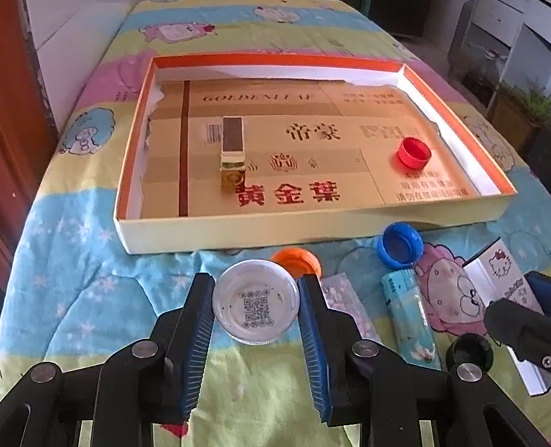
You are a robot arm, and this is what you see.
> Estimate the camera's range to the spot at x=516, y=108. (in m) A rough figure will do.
1.11 metres
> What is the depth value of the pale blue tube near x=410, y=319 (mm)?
184 millimetres
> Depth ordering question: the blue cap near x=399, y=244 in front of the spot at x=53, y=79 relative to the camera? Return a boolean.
true
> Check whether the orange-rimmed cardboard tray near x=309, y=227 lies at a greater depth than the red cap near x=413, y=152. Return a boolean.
false
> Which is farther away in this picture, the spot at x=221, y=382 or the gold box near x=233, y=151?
the gold box near x=233, y=151
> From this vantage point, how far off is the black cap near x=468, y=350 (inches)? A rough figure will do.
7 inches
